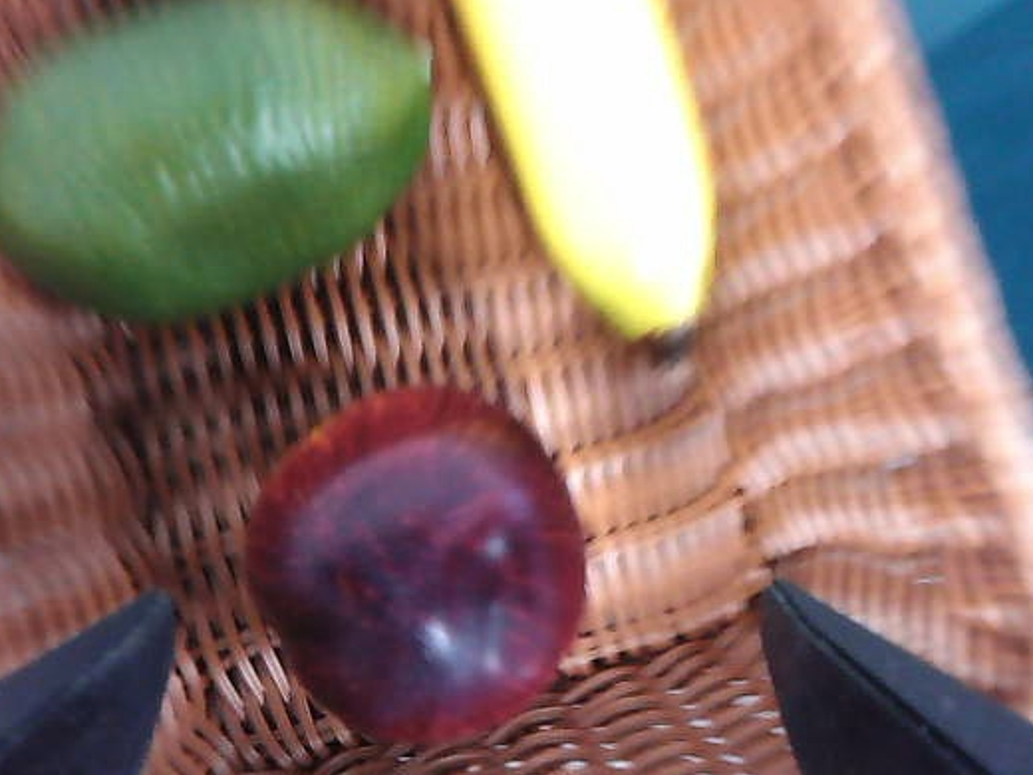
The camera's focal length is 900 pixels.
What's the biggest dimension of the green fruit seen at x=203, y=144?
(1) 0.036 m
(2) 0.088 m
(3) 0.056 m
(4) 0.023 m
2
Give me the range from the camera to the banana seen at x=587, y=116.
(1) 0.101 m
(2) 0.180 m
2
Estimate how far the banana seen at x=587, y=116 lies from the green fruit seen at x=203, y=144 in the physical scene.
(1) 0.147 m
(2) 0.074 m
2
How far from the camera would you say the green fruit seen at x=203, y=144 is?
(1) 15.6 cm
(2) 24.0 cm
1
